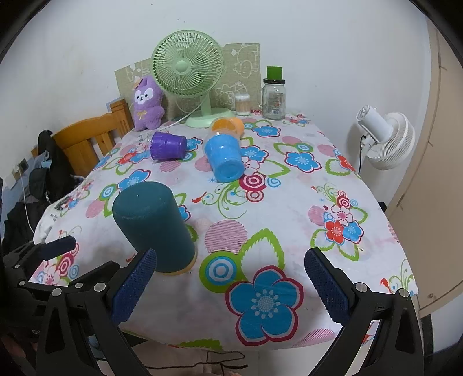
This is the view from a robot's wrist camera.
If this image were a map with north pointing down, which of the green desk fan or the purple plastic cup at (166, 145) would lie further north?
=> the purple plastic cup
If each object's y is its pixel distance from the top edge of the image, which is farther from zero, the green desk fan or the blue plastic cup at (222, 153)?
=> the blue plastic cup
